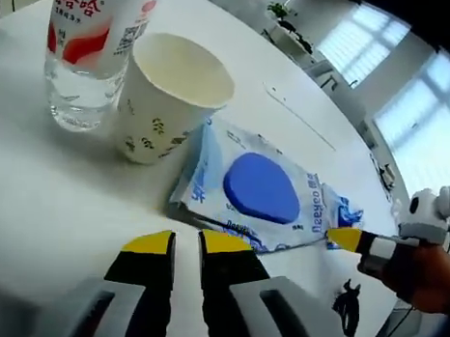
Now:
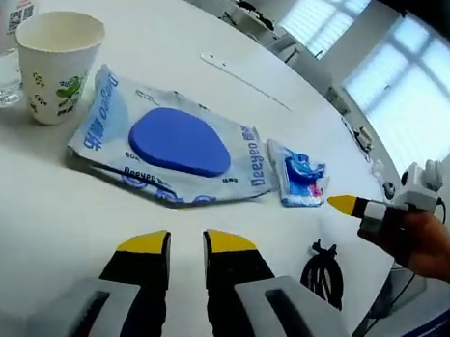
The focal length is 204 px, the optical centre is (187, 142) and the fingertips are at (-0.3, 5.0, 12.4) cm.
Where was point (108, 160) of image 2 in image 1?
[213, 214]
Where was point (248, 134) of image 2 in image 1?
[312, 182]
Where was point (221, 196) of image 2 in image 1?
[292, 244]
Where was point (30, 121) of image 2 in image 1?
[116, 156]
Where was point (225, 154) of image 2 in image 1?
[296, 201]
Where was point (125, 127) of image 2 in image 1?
[220, 174]
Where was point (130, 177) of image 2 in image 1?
[230, 229]
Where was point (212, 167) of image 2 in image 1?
[287, 215]
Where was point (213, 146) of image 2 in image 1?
[288, 193]
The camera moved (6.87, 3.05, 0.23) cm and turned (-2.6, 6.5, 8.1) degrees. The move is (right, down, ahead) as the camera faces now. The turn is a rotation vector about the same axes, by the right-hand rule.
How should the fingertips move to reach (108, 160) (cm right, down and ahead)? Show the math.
Same point in image 1: (213, 214)
Lens distortion: small
Corrected for the turn = (213, 214) rotated by (2.6, -6.5, -8.1) degrees = (199, 200)
Disparity in x = 199 - 108 = 91 px
Pixels from centre = 199 - 187 = 12 px
Depth = (focal length * move right - pixels from centre * move ahead) / disparity = (204 * 6.87 - 12 * 0.23) / 91 = (1401.48 - 2.76) / 91 = 1398.72 / 91 = 15.4 cm
Right of the camera: about -6.3 cm
Down from the camera: about 1.5 cm
Offset = (right, down, depth) - fingertips = (-6.3, 1.5, 15.4) - (-0.3, 5.0, 12.4) = (-6.0, -3.5, 3.0) cm
Between the fingers? no
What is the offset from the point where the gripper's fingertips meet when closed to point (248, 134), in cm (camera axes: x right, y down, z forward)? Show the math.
Same point in image 1: (312, 182)
Lens distortion: too large to triangulate
Estimated depth: about 25.5 cm
Right of the camera: about 7.8 cm
Down from the camera: about -0.9 cm
Offset = (right, down, depth) - fingertips = (7.8, -0.9, 25.5) - (-0.3, 5.0, 12.4) = (8.1, -5.9, 13.1) cm
Between the fingers? no
